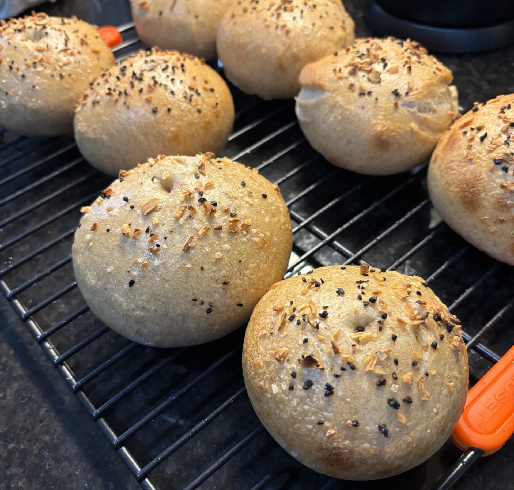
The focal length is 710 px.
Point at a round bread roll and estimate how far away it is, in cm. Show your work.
Location: (355, 370)
Endpoints: (250, 322), (458, 416)
Apparent size = √((458 - 250)² + (416 - 322)²) = 228 px
Actual size ≈ 9.2 cm
Distance = focal length · actual size / apparent size = 710 · 9.2 / 228 = 28.6 cm
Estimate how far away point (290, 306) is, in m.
0.304
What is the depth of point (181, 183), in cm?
32.7
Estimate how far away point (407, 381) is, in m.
0.278
